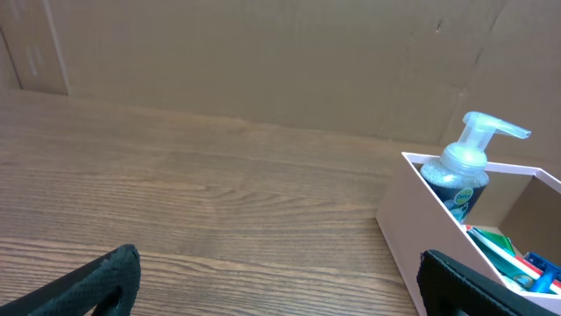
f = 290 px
- What lateral offset do the fingertips have to make up to be aligned with the bottle? Measure in inches.
= right by 7.3
- What lateral offset do the fingertips have to make up to be aligned with the box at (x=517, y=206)? Measure in inches.
= right by 11.9
- In the approach direction, what's the distance between the fingertips and the box? Measure in inches. Digits only.
= 9.0
- How far must I push the gripper forward so the fingertips line up with the bottle? Measure in inches. Digits only.
= 7.4
